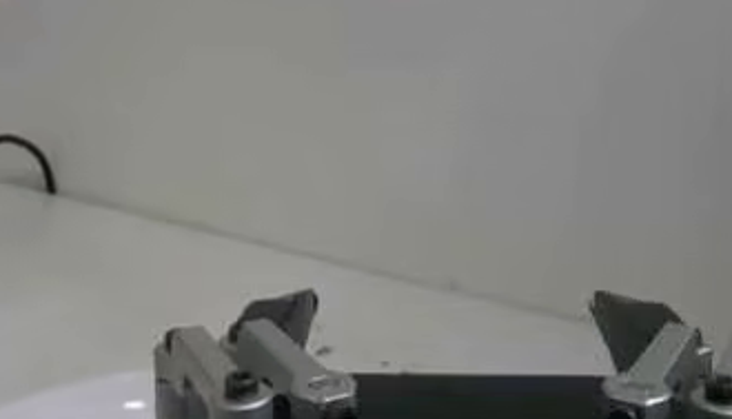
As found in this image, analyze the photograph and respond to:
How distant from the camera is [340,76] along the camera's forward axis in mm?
576

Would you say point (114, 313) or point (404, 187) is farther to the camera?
point (404, 187)

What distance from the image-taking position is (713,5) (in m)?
0.483

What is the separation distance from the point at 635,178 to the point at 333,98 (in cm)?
24.2

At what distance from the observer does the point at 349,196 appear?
596 mm

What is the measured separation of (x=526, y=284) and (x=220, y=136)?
280 millimetres

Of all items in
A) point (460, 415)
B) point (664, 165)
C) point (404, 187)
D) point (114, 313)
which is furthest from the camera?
point (404, 187)

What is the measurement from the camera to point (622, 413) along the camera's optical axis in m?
0.150

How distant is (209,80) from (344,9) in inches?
5.20

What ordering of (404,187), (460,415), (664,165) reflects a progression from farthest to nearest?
1. (404,187)
2. (664,165)
3. (460,415)

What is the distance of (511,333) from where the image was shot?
52.5cm

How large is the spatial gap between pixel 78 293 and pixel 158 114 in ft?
0.651

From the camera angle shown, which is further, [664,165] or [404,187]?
[404,187]

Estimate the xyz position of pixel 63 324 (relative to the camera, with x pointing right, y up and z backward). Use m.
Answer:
(-0.174, -0.065, -0.443)

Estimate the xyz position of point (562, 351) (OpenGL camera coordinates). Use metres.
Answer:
(0.137, -0.098, -0.508)

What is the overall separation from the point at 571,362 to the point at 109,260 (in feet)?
1.097

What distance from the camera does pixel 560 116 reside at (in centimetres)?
53.2

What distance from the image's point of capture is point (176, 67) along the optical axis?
617 millimetres

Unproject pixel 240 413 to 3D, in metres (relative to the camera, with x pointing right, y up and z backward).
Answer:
(-0.024, -0.039, -0.147)

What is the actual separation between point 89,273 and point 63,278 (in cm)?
1.9

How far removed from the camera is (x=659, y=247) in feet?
1.750

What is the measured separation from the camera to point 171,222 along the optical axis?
25.46 inches

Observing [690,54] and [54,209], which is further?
[54,209]
